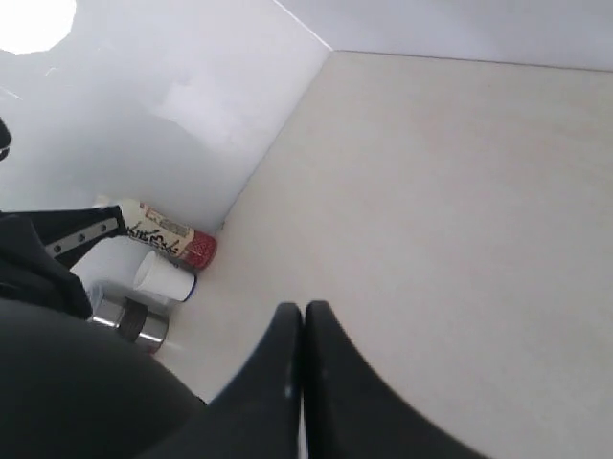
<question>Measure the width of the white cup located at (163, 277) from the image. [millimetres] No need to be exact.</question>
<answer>59</answer>
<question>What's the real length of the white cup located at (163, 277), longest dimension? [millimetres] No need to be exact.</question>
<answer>106</answer>
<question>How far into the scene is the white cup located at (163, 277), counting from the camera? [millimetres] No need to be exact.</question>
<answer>846</answer>
